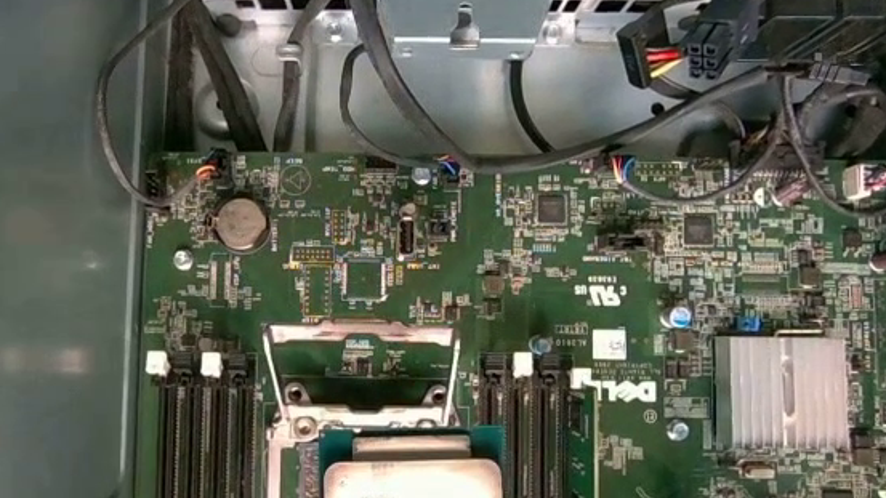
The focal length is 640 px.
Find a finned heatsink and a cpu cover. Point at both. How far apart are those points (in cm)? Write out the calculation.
Finned heatsink: at (777, 391), depth ≈ 23.4 cm
Cpu cover: at (356, 364), depth ≈ 24.9 cm
Difference in the image plane ≈ 15.8 cm
Depth difference = 24.9 - 23.4 = 1.5 cm
Distance = sqrt(difference in the image plane^2 + depth difference^2) = sqrt(15.8^2 + 1.5^2) = 15.9 cm
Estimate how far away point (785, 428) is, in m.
0.236
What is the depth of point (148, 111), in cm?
25.9
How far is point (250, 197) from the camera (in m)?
0.251
